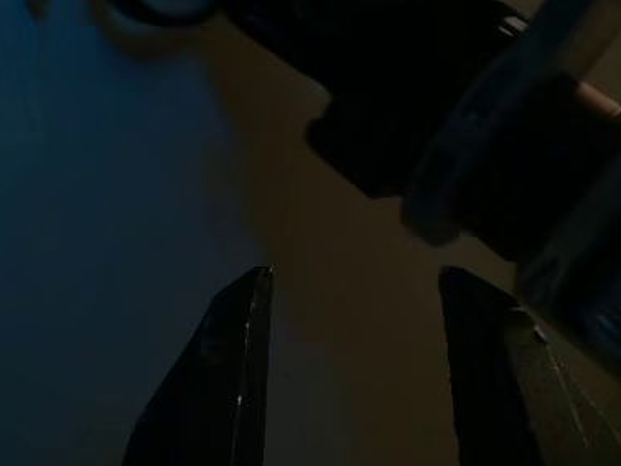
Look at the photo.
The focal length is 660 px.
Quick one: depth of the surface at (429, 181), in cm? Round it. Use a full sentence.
The range from the camera to the surface at (429, 181) is 16 cm.
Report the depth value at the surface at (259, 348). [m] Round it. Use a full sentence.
Measured from the camera, the surface at (259, 348) is 0.09 m away.
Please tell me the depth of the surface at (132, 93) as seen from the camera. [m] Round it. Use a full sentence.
Looking through the camera, the surface at (132, 93) is about 0.21 m away.
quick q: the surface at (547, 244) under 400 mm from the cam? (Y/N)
Y
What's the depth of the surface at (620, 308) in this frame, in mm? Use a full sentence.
The surface at (620, 308) appears at a camera distance of 144 mm.
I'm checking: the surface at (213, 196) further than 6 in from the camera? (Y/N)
Y
